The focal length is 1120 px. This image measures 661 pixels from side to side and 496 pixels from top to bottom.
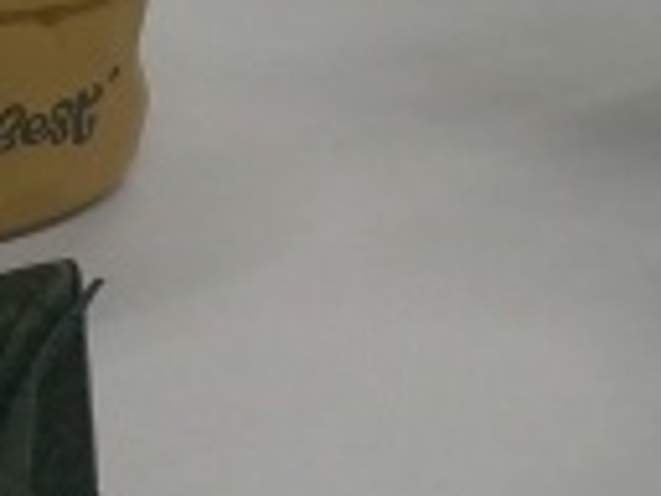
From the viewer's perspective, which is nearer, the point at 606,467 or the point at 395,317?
the point at 606,467

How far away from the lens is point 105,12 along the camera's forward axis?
23.7 cm

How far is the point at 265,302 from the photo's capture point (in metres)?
0.261

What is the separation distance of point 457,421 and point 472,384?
1.3cm

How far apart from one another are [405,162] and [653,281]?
76mm

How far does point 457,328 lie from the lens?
269 mm

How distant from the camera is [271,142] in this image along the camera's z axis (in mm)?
312

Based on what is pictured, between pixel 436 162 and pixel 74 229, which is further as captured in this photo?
pixel 436 162

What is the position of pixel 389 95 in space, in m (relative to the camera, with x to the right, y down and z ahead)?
(0.019, -0.047, 0.347)

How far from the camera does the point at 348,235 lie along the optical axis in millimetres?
287

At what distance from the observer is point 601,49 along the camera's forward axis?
0.404m

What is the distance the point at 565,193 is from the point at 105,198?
13.2cm

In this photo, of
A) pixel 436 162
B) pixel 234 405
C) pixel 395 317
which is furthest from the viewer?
pixel 436 162

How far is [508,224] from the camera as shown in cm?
30.7

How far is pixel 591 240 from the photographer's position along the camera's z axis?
1.015 feet

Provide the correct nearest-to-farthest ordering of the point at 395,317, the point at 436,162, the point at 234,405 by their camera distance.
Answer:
the point at 234,405 < the point at 395,317 < the point at 436,162

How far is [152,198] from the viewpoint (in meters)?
0.281

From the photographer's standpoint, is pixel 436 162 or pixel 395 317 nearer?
pixel 395 317

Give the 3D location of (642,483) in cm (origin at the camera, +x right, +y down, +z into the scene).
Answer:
(6.8, 5.1, 24.2)

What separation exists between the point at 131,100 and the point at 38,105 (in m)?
0.031

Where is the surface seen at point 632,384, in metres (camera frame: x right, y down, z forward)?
(0.073, 0.033, 0.266)

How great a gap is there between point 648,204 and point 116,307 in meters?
0.165

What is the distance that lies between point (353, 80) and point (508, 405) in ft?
0.441
